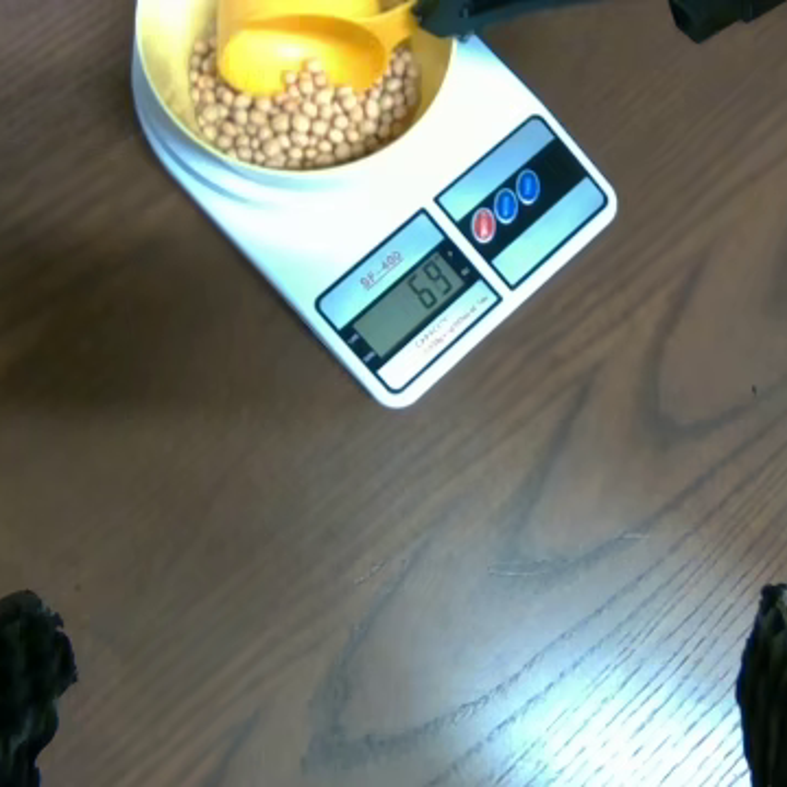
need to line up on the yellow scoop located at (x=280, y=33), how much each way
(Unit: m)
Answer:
0.053 meters left and 0.077 meters up
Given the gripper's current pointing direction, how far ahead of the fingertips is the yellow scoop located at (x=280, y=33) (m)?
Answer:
0.259 meters
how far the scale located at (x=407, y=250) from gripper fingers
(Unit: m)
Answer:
0.245 meters
